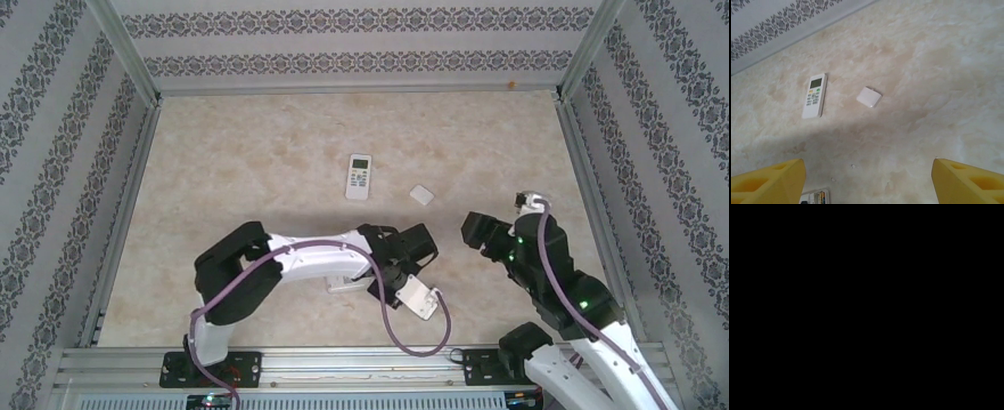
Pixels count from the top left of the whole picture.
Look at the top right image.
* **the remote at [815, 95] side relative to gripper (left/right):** left
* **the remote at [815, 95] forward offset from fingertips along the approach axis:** 34 cm
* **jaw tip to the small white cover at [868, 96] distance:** 28 cm
